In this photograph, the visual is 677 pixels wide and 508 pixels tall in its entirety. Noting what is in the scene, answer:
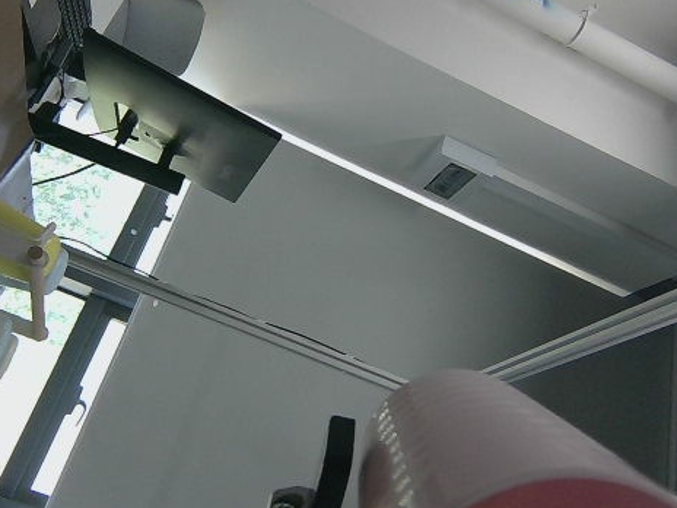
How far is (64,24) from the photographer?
1215 mm

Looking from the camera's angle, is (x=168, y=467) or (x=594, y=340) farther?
(x=168, y=467)

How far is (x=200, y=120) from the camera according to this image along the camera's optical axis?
1039mm

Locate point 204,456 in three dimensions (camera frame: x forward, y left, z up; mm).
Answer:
(2437, 475, -718)

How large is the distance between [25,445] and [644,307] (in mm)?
2177

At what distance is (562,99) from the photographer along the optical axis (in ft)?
8.240

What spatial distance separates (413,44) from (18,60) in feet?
5.717

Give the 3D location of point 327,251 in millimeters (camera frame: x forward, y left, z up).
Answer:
(2901, 47, 10)

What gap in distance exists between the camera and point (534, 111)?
2.453 m

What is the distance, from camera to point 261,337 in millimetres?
1394

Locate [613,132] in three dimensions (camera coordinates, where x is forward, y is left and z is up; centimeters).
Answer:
(255.1, -102.9, 45.7)

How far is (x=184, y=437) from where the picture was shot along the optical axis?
243.4 cm

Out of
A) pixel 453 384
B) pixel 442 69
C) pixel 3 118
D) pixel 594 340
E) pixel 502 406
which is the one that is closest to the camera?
pixel 502 406

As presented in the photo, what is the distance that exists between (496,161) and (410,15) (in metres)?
0.687

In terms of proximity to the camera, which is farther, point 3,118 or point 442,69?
point 442,69

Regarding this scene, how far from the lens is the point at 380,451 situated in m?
0.215

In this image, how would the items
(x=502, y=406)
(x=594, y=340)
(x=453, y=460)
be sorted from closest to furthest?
1. (x=453, y=460)
2. (x=502, y=406)
3. (x=594, y=340)

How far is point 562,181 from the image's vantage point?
2725 millimetres

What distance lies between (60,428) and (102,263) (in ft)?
4.581

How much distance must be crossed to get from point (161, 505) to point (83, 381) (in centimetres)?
55.2

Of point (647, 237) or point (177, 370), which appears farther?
point (647, 237)

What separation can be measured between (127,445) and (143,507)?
0.210 m

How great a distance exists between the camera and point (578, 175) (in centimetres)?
266.2
